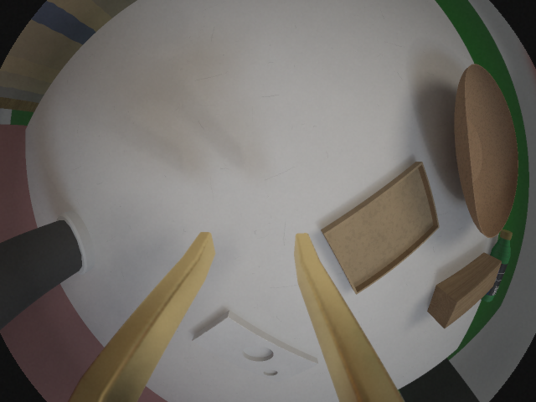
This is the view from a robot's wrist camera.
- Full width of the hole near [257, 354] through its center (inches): 1.5
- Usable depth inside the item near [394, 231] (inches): 0.3
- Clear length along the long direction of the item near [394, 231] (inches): 4.6
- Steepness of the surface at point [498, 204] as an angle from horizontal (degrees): 46
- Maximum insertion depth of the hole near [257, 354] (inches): 0.3
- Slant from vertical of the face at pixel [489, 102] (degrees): 48
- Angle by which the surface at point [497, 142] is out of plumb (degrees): 54
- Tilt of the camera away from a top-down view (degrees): 10
